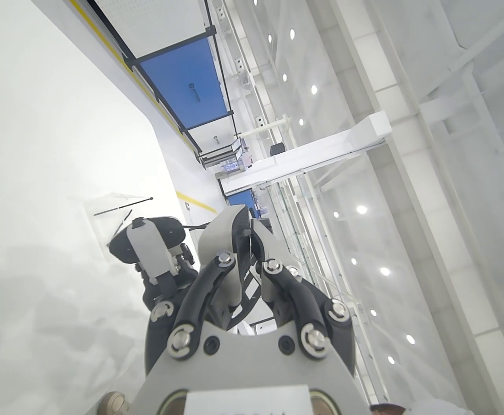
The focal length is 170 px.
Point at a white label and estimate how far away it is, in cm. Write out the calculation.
Position in the image: (278, 399)
Endpoints: (186, 400), (310, 400)
Span in the image = 310 - 186 = 124 px
Physical span ≈ 3.3 cm
Distance = focal length × physical span / span in the image = 170 × 3.3 / 124 = 4.5 cm
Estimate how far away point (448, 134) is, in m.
2.409
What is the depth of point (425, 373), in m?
3.163
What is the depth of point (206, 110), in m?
2.252
